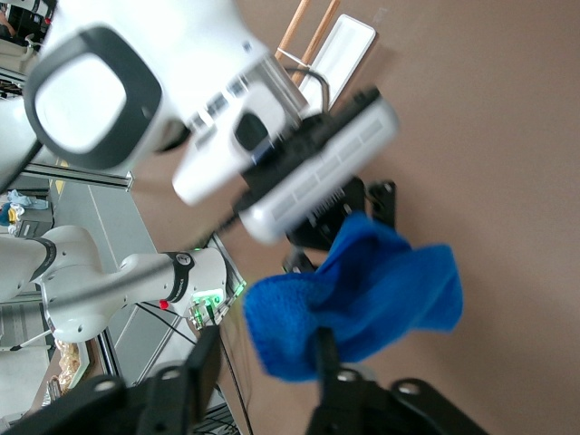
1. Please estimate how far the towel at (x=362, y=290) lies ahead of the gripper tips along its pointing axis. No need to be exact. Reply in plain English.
The towel at (x=362, y=290) lies ahead of the gripper tips, along the gripper axis, by 3 cm.
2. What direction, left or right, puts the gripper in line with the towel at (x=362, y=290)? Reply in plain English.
For alignment with the towel at (x=362, y=290), the direction of travel is right.
